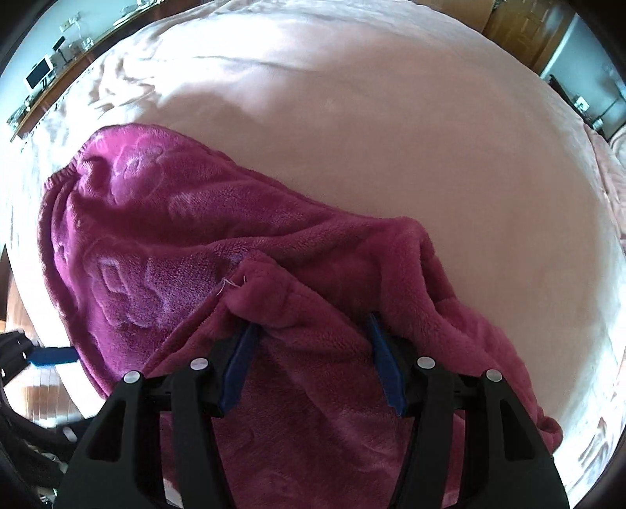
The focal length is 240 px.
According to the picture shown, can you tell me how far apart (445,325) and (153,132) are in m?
0.257

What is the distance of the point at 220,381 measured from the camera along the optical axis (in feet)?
0.234

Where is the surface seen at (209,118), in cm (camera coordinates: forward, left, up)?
(20.2, 10.4, 14.4)

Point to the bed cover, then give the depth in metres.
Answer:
(391, 137), 0.176 metres

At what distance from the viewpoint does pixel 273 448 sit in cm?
10.2

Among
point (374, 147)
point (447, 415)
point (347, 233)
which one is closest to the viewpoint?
point (447, 415)

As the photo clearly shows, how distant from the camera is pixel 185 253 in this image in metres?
0.131

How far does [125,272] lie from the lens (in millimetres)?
128

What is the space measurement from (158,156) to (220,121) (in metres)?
0.076

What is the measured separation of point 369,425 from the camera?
0.096m

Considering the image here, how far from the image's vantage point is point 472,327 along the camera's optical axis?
0.377ft

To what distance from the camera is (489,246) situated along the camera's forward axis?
5.87 inches

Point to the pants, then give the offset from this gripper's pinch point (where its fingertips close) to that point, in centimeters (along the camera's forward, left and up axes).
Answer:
(156, 250), offset (0.5, 10.3, 4.2)

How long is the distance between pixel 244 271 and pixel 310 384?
0.210 feet

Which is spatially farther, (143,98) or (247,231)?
(143,98)

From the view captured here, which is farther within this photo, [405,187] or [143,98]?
[143,98]

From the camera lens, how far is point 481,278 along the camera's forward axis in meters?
0.144

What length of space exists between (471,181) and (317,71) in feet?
0.628

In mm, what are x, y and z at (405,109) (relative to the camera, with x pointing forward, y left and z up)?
(184, -89, 141)

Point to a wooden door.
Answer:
(520, 27)
